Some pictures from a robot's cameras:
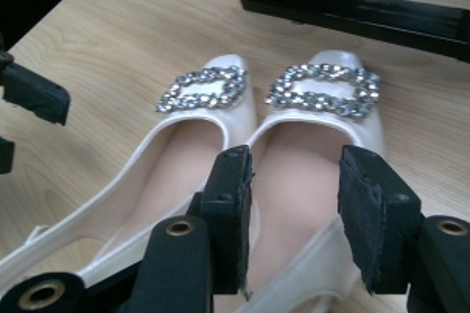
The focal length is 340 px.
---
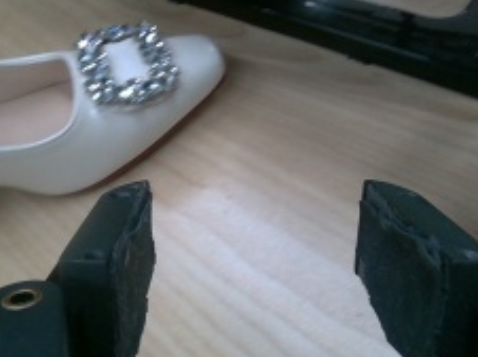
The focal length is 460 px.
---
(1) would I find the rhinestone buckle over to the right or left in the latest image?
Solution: left
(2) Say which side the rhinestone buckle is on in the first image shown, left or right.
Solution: right
